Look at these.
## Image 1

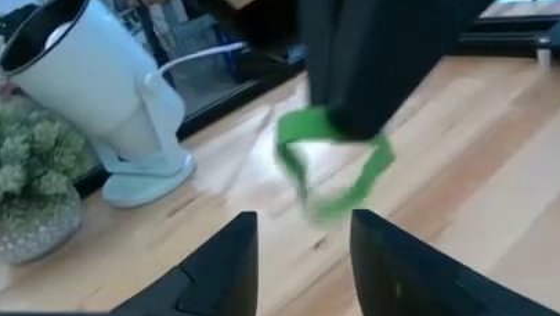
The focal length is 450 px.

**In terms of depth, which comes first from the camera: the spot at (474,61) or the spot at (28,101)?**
the spot at (28,101)

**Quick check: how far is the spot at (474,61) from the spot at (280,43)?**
38.6 cm

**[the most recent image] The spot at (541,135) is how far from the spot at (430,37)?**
30.3 cm

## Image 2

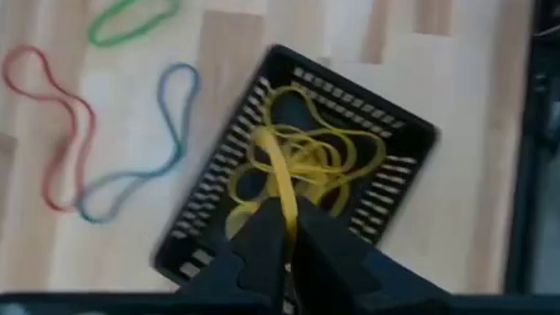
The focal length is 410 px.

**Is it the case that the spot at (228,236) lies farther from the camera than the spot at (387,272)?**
yes

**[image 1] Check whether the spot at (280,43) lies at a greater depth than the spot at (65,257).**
no

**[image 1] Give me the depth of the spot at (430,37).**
9.4 cm

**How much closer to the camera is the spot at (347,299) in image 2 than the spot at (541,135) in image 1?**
28.3 cm

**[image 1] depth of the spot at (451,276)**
7.2 cm

